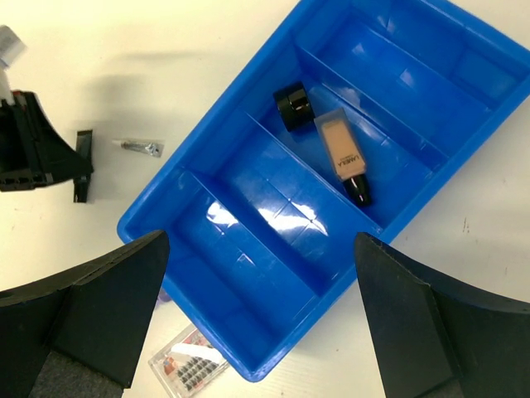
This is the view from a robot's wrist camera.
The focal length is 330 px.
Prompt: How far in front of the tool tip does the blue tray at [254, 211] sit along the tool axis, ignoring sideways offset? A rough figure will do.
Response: 143 mm

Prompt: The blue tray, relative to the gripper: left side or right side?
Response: left

